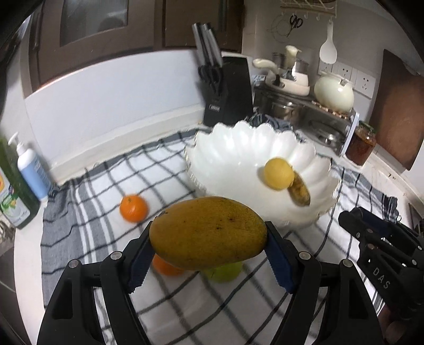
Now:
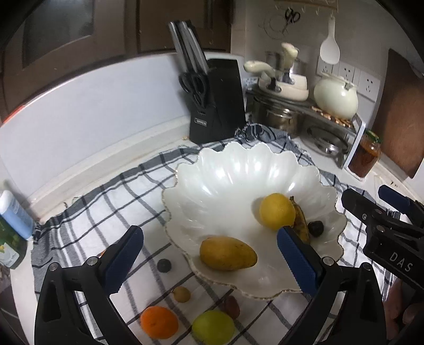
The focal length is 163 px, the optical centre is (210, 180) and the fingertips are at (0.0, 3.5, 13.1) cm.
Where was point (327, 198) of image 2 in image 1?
[323, 168]
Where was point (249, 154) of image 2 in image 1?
[256, 130]
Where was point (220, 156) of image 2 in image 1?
[231, 131]
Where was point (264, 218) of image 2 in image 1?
[267, 176]
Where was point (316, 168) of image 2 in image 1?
[313, 146]
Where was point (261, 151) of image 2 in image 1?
[266, 129]
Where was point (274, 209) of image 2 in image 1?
[276, 168]
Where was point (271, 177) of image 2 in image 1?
[275, 150]
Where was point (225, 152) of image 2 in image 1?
[235, 128]
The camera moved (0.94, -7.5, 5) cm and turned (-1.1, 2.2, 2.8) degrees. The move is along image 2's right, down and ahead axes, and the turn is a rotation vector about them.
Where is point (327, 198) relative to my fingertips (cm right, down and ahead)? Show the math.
In image 1: (323, 168)
Lens distortion: too large to triangulate
Estimated depth ≈ 23.4 cm
Right of the camera ≈ 20.9 cm
Down from the camera ≈ 3.3 cm
From the fingertips = (right, down, depth) − fingertips = (20.9, 3.3, 23.4) − (0.0, 3.5, 13.1) = (20.9, -0.2, 10.3) cm
If I closed now, would that point be between the fingertips? no
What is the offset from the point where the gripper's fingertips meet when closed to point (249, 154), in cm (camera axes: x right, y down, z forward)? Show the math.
In image 1: (256, 130)
Lens distortion: too large to triangulate
Estimated depth ≈ 32.5 cm
Right of the camera ≈ 8.0 cm
Down from the camera ≈ -5.2 cm
From the fingertips = (right, down, depth) − fingertips = (8.0, -5.2, 32.5) − (0.0, 3.5, 13.1) = (8.0, -8.7, 19.4) cm
If I closed now, would that point be between the fingertips? no
